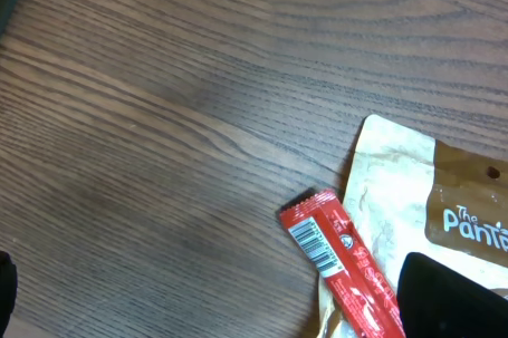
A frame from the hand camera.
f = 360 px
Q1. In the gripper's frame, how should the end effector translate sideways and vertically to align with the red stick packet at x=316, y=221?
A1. 65 mm right and 57 mm down

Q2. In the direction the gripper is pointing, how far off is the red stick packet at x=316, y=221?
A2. 95 mm

